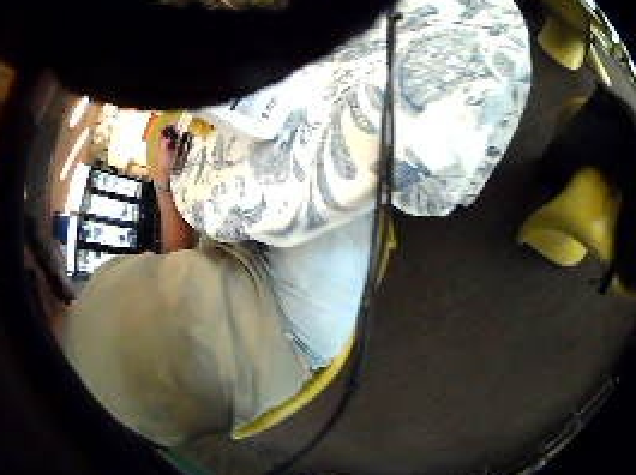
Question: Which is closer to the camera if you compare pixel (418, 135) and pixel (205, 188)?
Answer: pixel (418, 135)

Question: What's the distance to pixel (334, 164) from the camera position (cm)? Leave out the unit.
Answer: 12.8

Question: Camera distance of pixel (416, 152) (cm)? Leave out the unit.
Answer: 9.5

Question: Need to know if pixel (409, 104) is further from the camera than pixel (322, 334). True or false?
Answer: False.

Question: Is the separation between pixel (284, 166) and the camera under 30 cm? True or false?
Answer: True.

